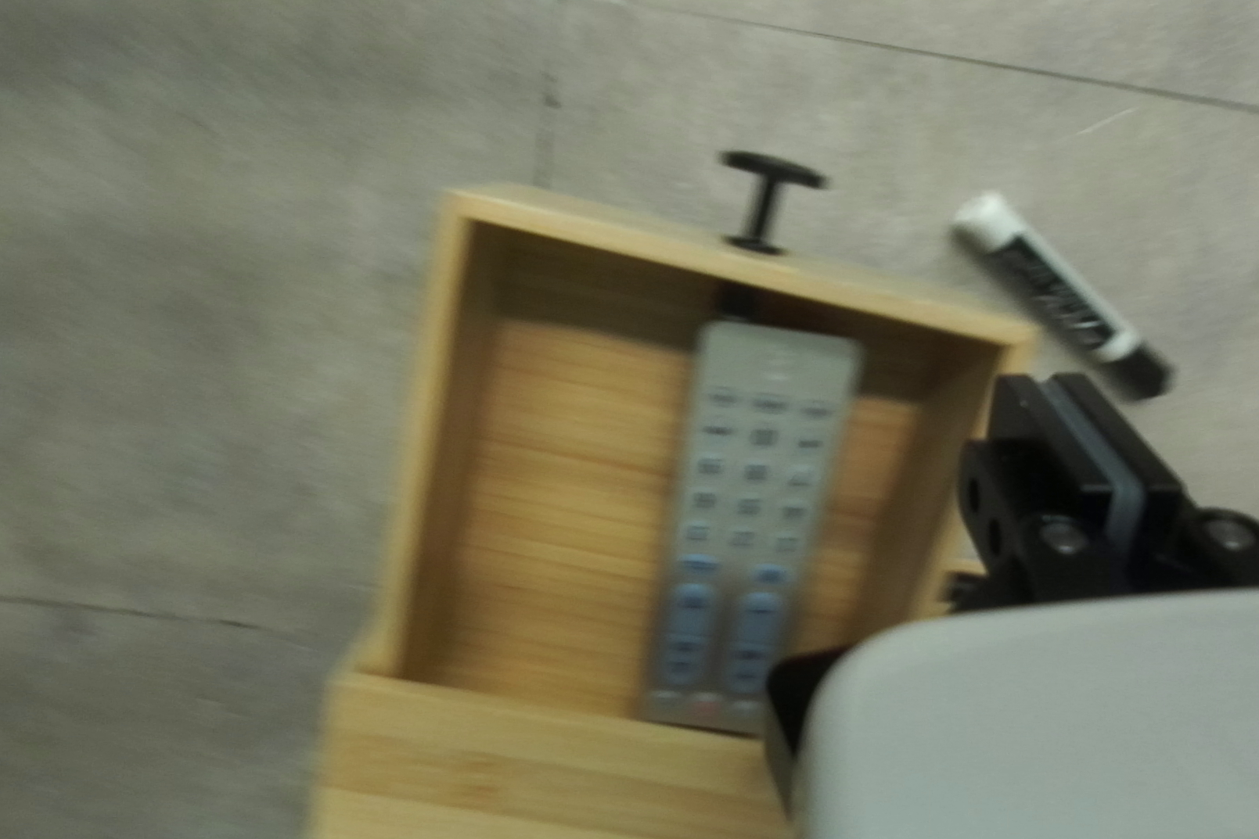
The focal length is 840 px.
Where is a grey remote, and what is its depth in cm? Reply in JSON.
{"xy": [761, 495], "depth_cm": 26.9}
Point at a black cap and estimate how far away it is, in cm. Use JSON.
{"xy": [1142, 372], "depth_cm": 36.2}
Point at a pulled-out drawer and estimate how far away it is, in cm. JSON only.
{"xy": [413, 448], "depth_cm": 22.3}
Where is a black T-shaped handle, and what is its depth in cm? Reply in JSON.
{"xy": [764, 197], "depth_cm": 23.2}
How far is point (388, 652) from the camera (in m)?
0.241
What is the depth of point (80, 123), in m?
0.337
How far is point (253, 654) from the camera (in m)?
0.423
